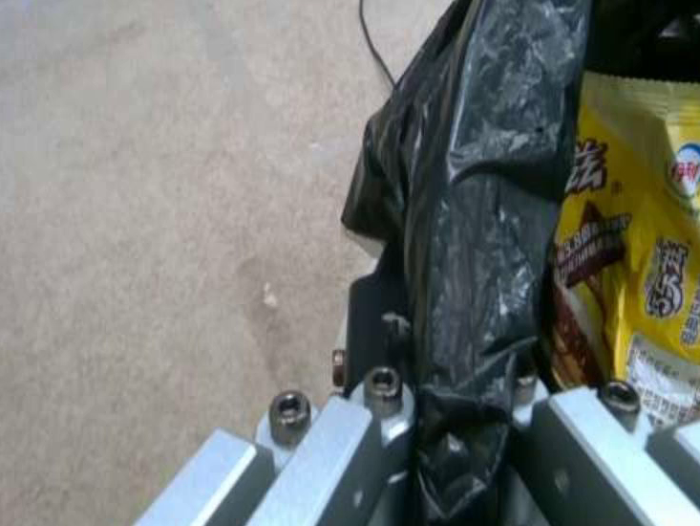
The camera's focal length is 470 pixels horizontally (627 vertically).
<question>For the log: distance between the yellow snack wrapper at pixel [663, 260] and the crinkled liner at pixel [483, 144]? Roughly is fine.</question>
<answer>Approximately 13 cm</answer>
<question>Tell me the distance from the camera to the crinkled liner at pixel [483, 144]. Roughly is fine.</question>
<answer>Approximately 11 cm</answer>
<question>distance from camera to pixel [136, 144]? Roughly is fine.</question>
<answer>Approximately 74 cm</answer>
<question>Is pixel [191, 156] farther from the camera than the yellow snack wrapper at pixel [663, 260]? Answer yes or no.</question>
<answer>Yes</answer>
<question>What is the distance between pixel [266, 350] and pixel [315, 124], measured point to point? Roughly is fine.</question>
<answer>Approximately 33 cm</answer>
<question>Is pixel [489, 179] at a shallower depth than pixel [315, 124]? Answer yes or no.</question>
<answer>Yes</answer>
